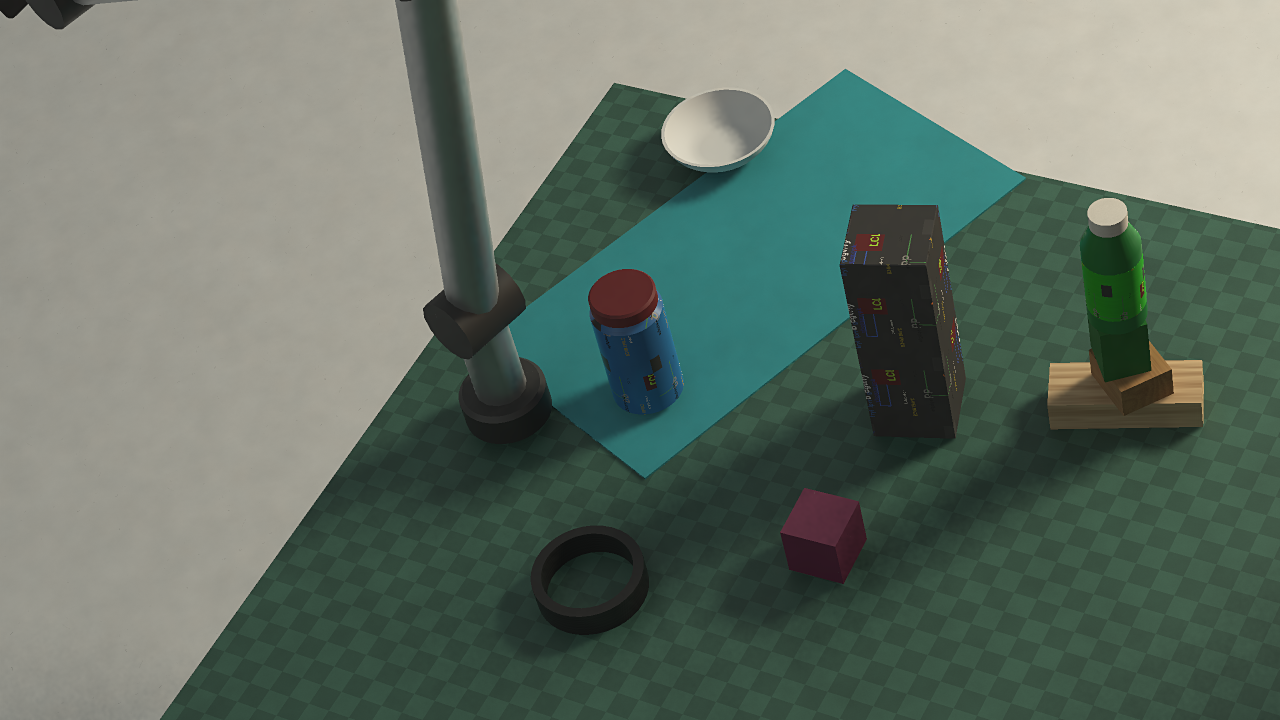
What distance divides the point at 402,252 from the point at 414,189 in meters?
0.111

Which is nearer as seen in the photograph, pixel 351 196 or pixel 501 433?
pixel 501 433

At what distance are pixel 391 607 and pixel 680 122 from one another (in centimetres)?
57.3

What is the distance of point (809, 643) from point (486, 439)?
0.365m

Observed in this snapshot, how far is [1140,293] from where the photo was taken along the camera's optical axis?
2.233 meters

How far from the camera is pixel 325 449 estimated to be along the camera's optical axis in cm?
335.3

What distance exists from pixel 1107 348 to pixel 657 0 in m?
1.626

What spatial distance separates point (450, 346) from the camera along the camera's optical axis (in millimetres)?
2386

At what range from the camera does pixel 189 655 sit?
3.181m

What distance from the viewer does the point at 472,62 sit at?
3.774 metres

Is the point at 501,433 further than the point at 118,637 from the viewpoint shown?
No

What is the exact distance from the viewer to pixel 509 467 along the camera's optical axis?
2.437 metres

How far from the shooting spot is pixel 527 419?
243.5 centimetres

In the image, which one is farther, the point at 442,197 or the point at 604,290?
the point at 604,290

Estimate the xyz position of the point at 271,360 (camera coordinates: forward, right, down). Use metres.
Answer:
(3.470, -0.445, 0.001)

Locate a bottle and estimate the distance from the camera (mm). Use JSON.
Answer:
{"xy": [1113, 269], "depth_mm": 2201}

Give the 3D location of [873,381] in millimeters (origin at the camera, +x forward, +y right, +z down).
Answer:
(2330, 189, 17)

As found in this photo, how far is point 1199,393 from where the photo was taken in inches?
90.89
